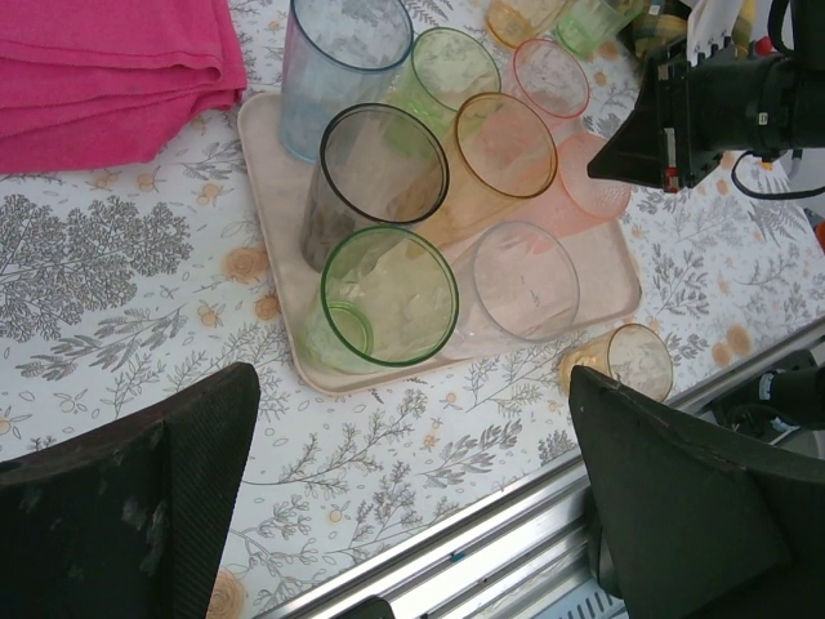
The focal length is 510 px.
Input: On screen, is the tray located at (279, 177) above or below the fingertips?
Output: above
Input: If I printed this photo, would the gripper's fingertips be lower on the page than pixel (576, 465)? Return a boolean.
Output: false
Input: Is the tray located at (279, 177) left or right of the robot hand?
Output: left
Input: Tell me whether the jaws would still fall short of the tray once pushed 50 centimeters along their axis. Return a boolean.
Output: false
